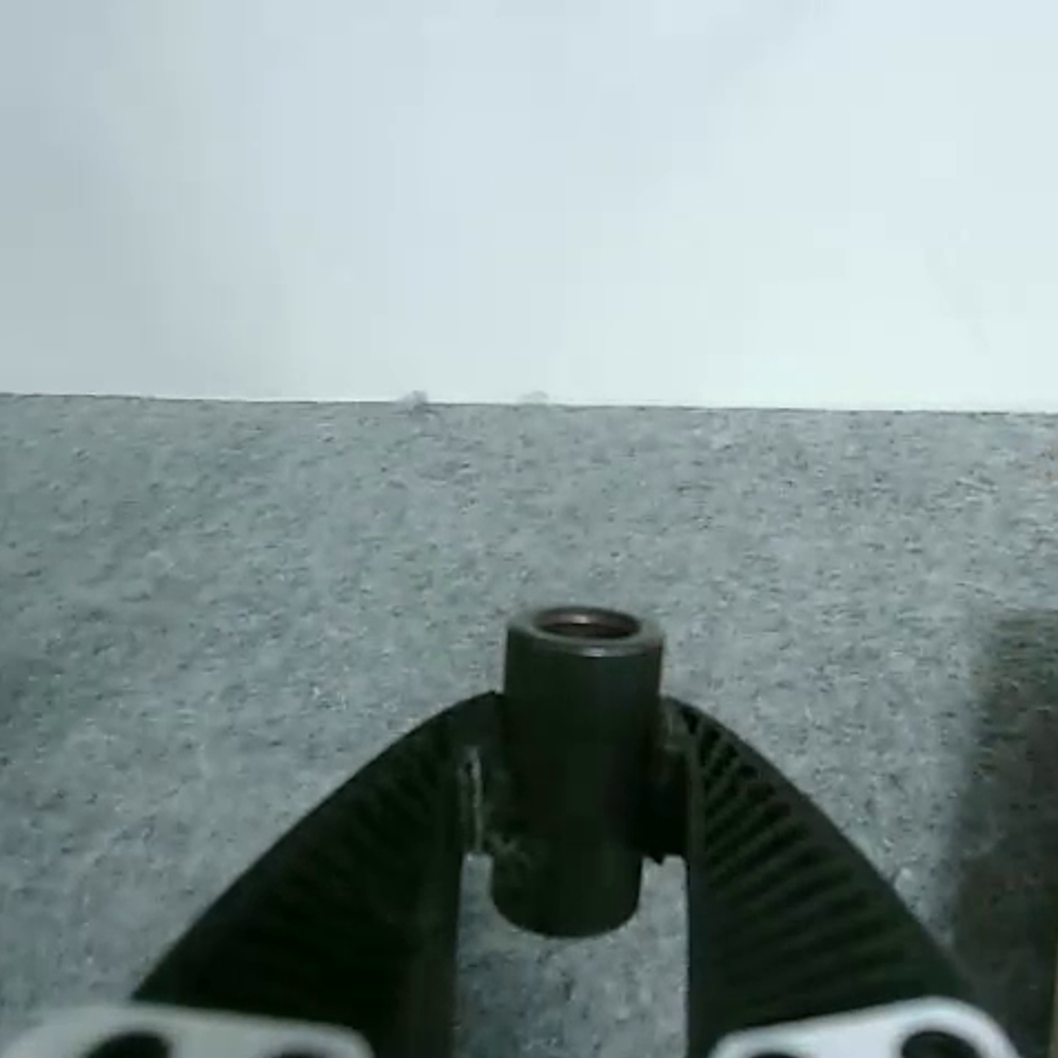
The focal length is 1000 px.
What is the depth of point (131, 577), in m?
0.392
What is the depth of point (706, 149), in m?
0.399
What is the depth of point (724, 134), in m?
0.394
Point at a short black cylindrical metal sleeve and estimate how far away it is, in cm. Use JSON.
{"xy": [584, 664], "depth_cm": 11.7}
